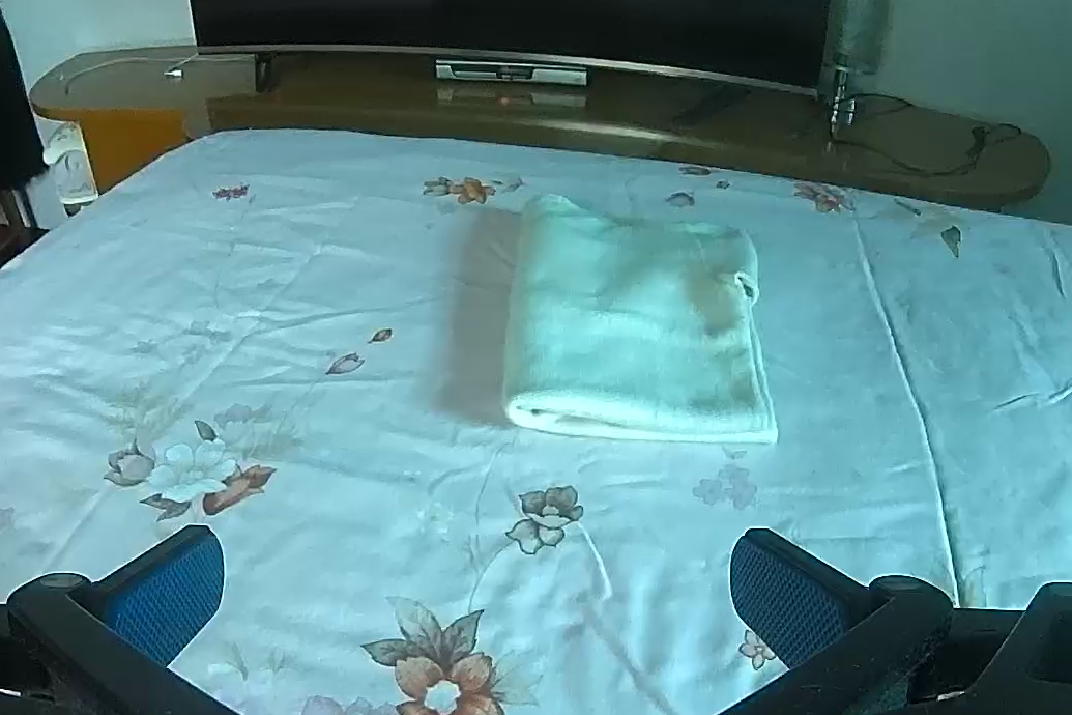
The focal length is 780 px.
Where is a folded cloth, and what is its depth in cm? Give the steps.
Position in the image: (641, 322)
Opposite edges: (509, 311), (756, 332)
Span in the image = sqrt((756 - 509)^2 + (332 - 311)^2) = 248 px
True span ≈ 18.2 cm
Depth = focal length * true span / span in the image = 780 * 18.2 / 248 = 57.2 cm
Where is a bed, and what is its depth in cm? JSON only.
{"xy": [118, 359], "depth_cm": 56.9}
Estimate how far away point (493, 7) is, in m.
1.255
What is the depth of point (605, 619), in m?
0.394
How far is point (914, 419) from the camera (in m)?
0.510
